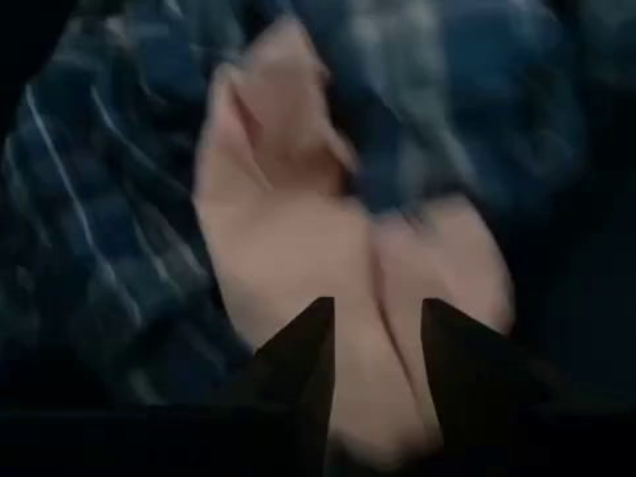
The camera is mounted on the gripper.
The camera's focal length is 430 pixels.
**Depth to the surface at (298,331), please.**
I'd estimate 8.3 cm.

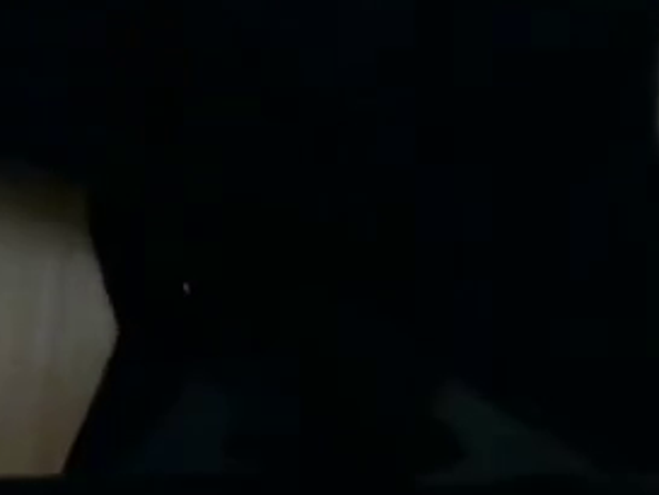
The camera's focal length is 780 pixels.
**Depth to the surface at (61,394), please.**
I'd estimate 11.9 cm.

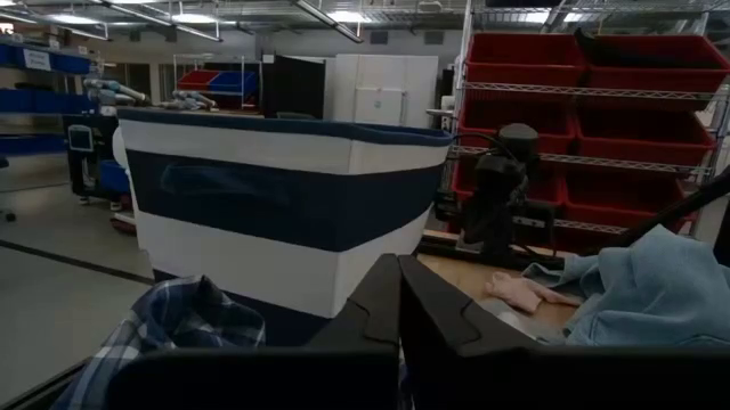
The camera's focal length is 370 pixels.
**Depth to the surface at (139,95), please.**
I'd estimate 318.2 cm.

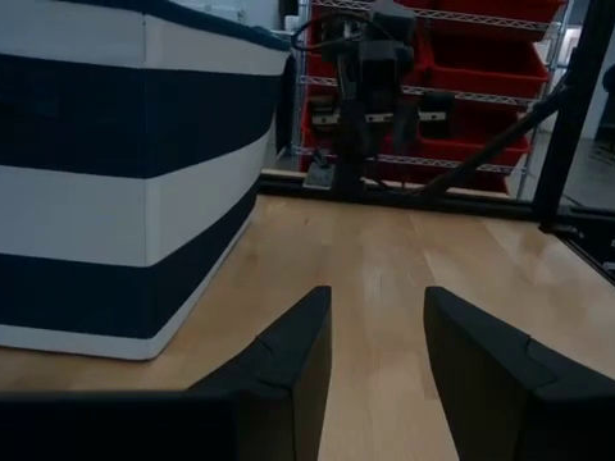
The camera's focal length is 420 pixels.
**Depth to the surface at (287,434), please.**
I'd estimate 5.6 cm.

